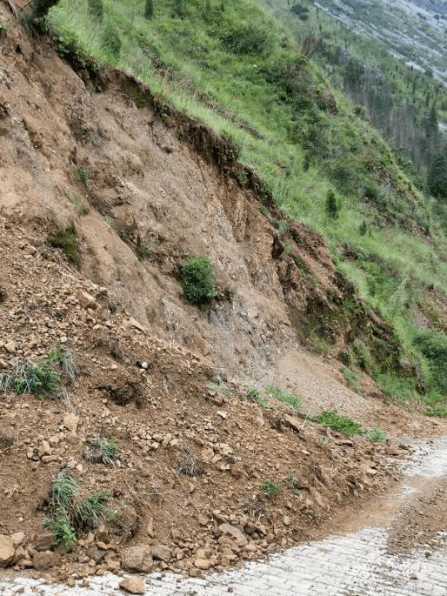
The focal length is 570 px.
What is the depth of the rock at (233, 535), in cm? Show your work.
Endpoints: (220, 524), (247, 543)
True size ≈ 32.1 cm
Apparent size = sqrt((247 - 220)^2 + (543 - 524)^2) = 33 px
Depth = focal length * true size / apparent size = 570 * 32.1 / 33 = 554.5 cm
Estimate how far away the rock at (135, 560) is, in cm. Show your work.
Endpoints: (121, 559), (152, 559)
True size ≈ 26.5 cm
Apparent size = 152 - 121 = 31 px
Depth = focal length * true size / apparent size = 570 * 26.5 / 31 = 487.3 cm
